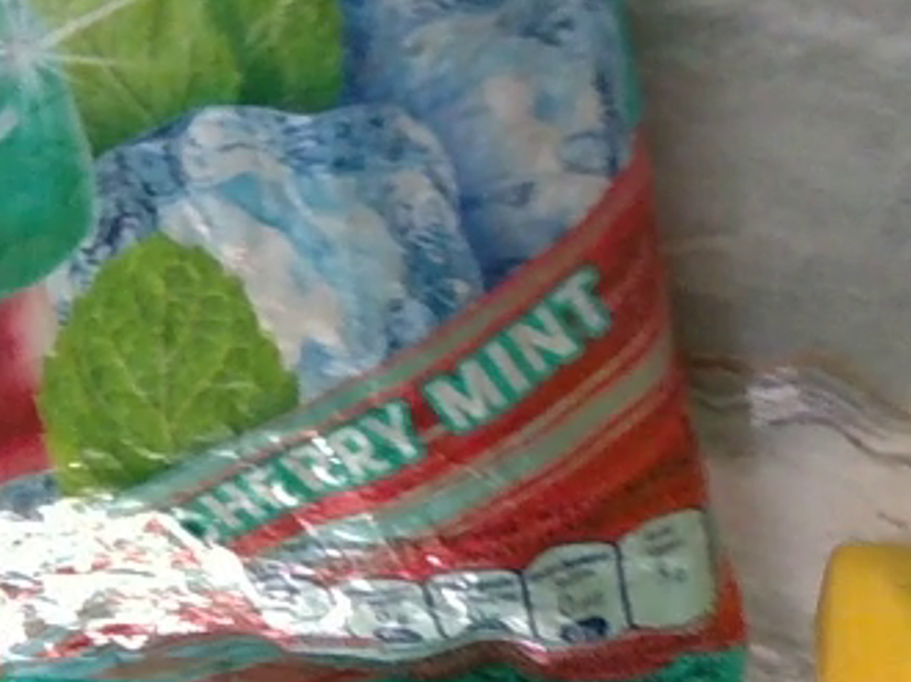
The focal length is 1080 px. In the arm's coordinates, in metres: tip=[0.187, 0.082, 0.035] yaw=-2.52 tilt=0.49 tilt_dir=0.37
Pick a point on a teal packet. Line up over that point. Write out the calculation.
Teal packet: at (59, 139)
Where the gripper would land: (405, 602)
Gap right in the picture ≈ -0.019 m
Gap up in the picture ≈ 0.043 m
Picture right, in the arm's axes = (cos(yaw), sin(yaw)) = (cos(-2.52), sin(-2.52)) = (-0.813, -0.582)
Picture up, in the arm's axes = (-sin(yaw), cos(yaw)) = (0.582, -0.813)
Move = gap right × picture right + gap up × picture up = -0.019 × (-0.813, -0.582) + 0.043 × (0.582, -0.813) = (0.040, -0.024) m
New position = tip + move = (0.187, 0.082) + (0.040, -0.024) = (0.227, 0.058) m
Distance to move = √(0.040² + (-0.024)²) = 0.047 m
Lined up already (within 0.02 m)? 0.047 ≥ 0.02, so no
